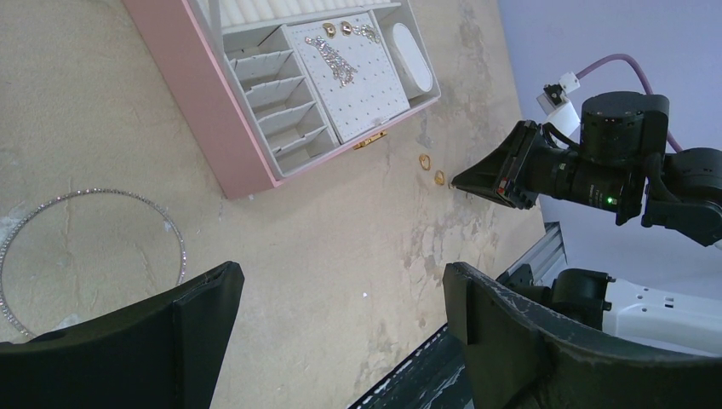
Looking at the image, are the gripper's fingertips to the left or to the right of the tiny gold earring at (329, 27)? Right
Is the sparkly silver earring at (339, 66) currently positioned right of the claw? No
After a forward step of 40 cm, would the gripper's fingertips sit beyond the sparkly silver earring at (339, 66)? Yes
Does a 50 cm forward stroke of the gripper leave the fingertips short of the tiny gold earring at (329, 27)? No
